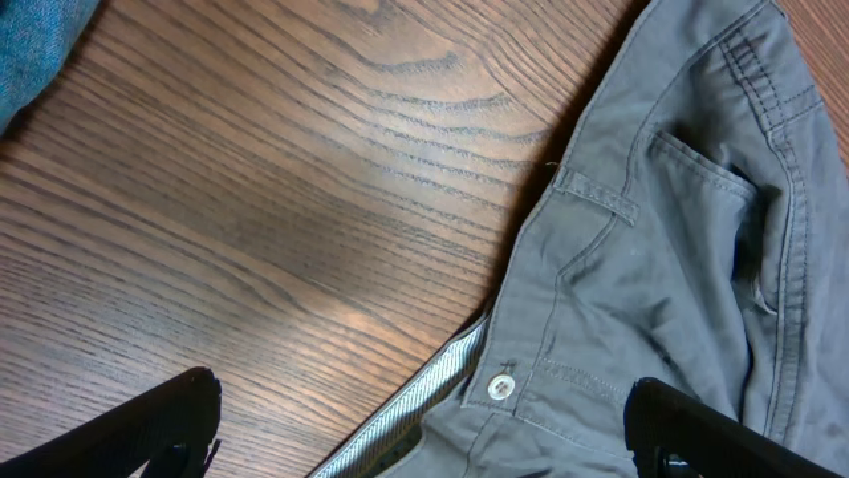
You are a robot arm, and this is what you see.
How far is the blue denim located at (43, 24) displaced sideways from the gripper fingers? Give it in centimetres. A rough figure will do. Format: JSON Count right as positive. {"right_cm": -12}
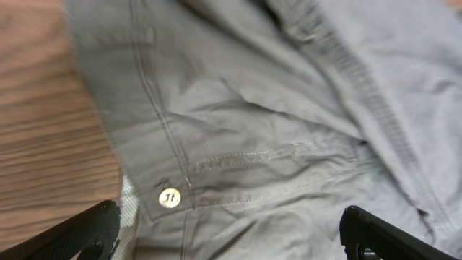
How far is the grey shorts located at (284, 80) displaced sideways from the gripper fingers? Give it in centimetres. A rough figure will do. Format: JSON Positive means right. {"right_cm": 4}
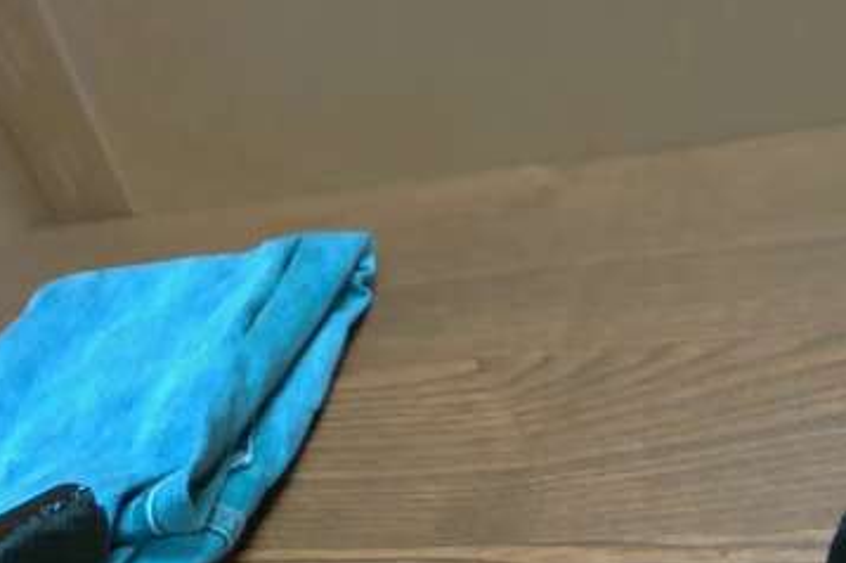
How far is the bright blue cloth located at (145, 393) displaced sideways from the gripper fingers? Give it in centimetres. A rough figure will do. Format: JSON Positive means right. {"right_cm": -16}
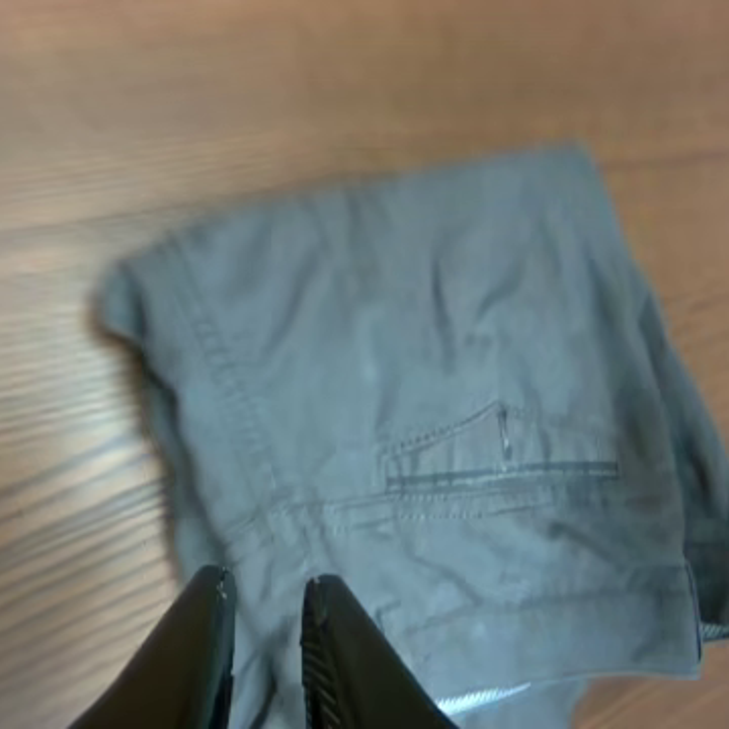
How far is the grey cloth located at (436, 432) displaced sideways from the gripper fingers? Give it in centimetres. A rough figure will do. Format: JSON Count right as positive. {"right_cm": 7}
